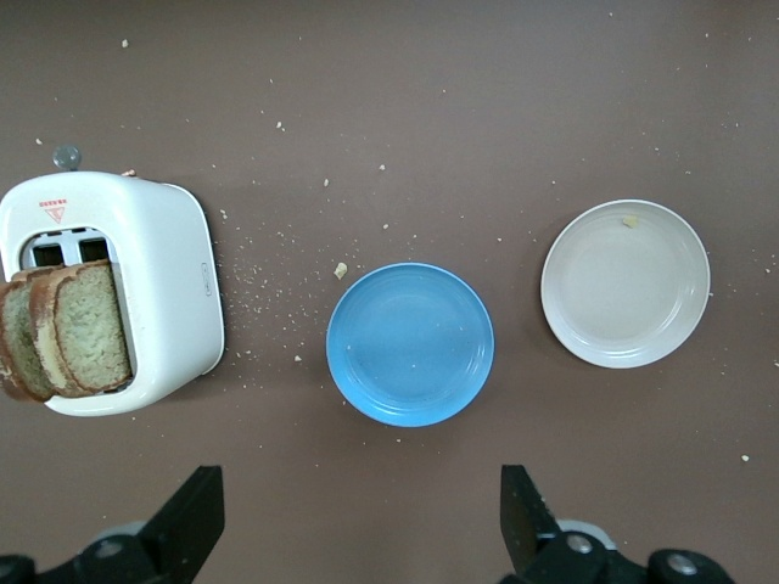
Teleop here, how wide is the blue plate near 409,331 so I can set the jaws?
Answer: 19.7 cm
